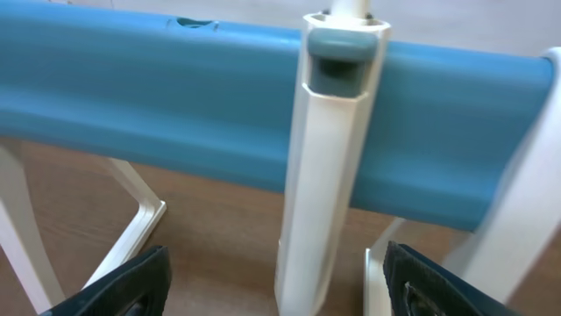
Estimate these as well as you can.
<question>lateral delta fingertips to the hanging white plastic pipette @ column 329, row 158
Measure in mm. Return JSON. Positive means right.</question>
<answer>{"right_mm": 18}</answer>
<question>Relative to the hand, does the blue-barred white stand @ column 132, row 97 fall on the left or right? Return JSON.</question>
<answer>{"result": "left"}</answer>
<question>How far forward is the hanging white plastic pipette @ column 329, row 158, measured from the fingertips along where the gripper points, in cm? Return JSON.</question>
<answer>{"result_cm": 2.0}</answer>
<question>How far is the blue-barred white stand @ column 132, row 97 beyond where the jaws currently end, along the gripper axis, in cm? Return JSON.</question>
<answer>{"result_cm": 5.8}</answer>
